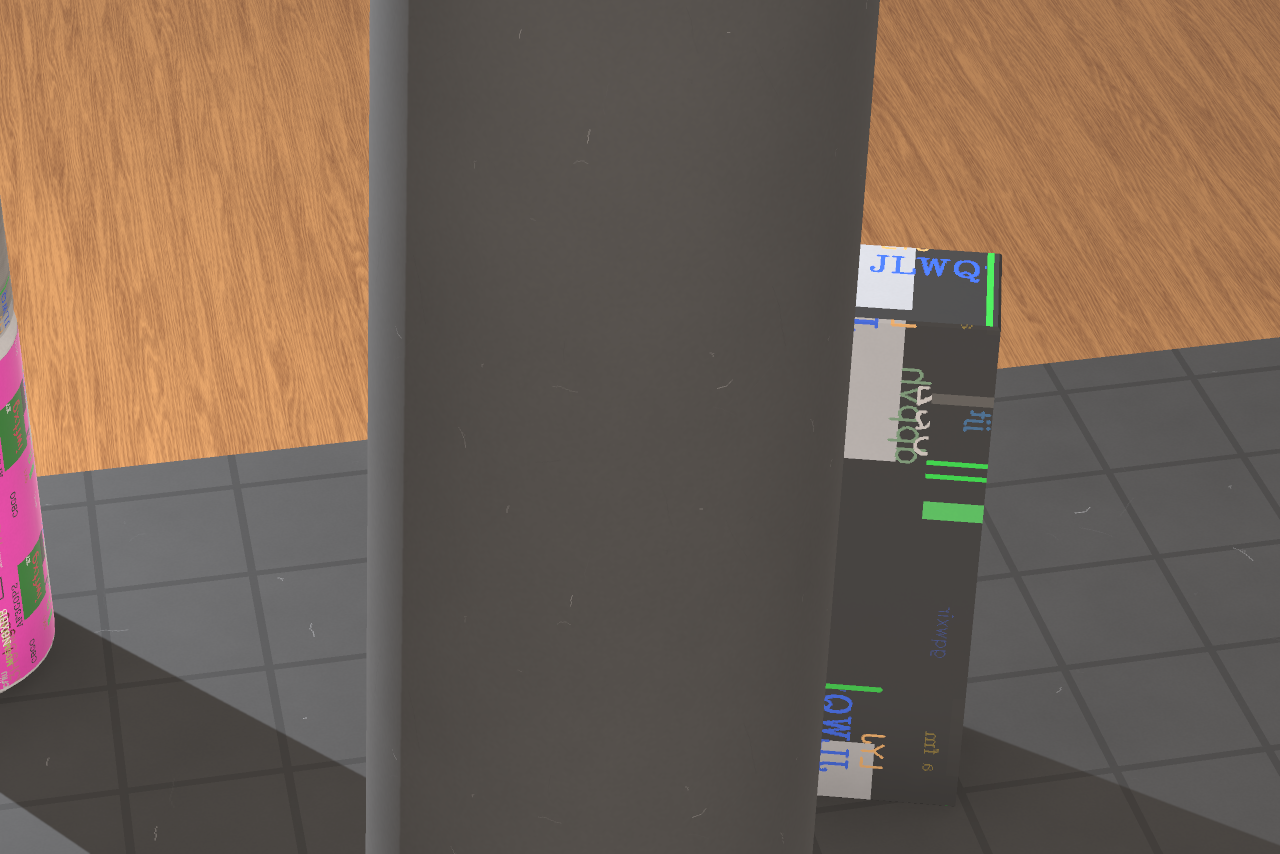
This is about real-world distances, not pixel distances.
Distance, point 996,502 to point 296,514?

roughly 9.2 inches

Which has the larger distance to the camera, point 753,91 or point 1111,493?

point 1111,493

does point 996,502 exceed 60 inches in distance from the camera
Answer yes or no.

no

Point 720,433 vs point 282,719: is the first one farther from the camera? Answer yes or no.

no

